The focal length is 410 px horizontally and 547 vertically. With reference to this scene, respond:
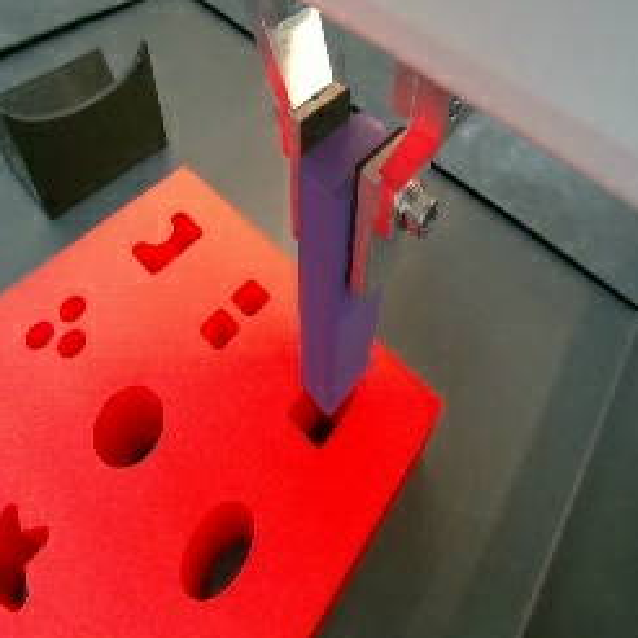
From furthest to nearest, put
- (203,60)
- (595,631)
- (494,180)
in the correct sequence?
1. (203,60)
2. (494,180)
3. (595,631)

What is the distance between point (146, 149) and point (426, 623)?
37.1cm

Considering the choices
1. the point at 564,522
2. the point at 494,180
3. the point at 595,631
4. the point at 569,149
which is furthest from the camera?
the point at 494,180

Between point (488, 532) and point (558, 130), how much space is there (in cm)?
22.2

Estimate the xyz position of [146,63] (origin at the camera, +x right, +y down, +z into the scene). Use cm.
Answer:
(-14.9, -16.6, 34.9)

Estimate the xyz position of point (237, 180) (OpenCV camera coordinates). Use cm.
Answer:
(-7.6, -9.7, 38.0)

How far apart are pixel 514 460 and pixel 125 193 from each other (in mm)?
354

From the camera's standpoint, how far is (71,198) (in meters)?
0.349

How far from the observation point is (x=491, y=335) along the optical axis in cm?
31.0

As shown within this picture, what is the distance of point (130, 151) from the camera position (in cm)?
37.4

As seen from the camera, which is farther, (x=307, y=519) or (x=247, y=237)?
(x=247, y=237)

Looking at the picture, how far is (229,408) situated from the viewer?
214 millimetres

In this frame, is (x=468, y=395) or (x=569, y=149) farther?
(x=468, y=395)

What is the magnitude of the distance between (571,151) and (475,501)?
22.0 cm

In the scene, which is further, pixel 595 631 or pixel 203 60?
pixel 203 60

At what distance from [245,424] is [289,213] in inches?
7.40

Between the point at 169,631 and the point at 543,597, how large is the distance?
19.5 centimetres

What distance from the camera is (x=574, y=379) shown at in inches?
11.61

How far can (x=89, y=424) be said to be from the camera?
20.5cm

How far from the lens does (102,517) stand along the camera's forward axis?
0.604 feet

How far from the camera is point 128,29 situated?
19.99 inches

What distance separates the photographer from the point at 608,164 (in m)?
0.061

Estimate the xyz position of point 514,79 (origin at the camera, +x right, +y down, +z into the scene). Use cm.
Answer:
(3.1, -2.9, 6.4)
